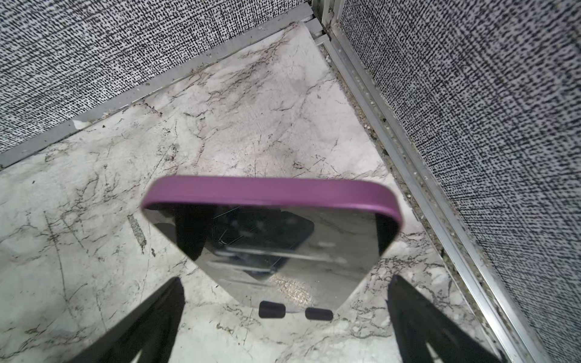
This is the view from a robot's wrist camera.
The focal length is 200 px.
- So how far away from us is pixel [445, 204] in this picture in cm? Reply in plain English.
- From where the picture was taken, pixel [445, 204] is about 26.6 centimetres away.
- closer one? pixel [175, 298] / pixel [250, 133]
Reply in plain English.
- When pixel [175, 298] and pixel [250, 133] are compared by distance to the camera, the closer is pixel [175, 298].
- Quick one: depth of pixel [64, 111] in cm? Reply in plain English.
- As far as I can tell, pixel [64, 111] is 27.8 centimetres from the camera.
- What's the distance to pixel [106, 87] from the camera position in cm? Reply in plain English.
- The estimated depth of pixel [106, 87] from the camera is 27.7 centimetres.
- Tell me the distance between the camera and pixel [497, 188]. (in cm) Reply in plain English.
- Relative to the camera, pixel [497, 188] sits at a depth of 20.1 centimetres.
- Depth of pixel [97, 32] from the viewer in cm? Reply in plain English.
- In this image, the depth of pixel [97, 32] is roughly 22.5 centimetres.
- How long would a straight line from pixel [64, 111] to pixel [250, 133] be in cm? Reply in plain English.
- The estimated distance from pixel [250, 133] to pixel [64, 111] is 26.3 centimetres.
